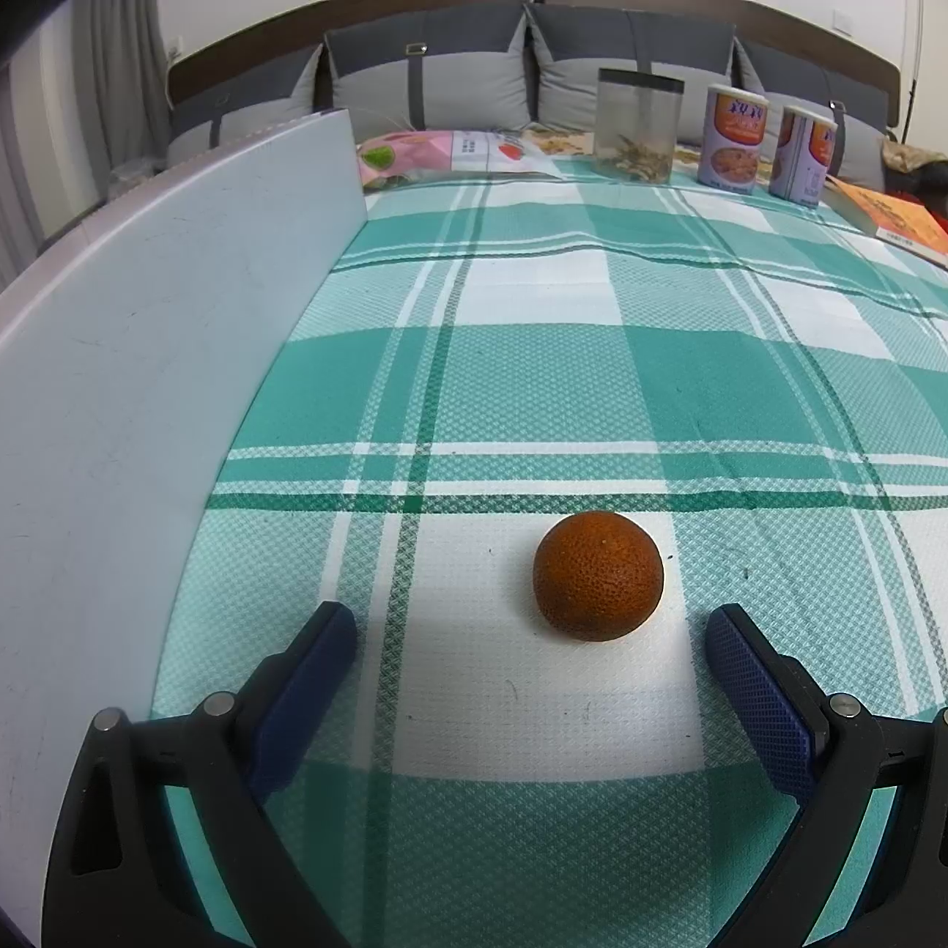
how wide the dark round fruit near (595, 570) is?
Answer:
around 0.031 m
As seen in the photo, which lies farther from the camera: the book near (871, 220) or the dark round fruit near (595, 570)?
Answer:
the book
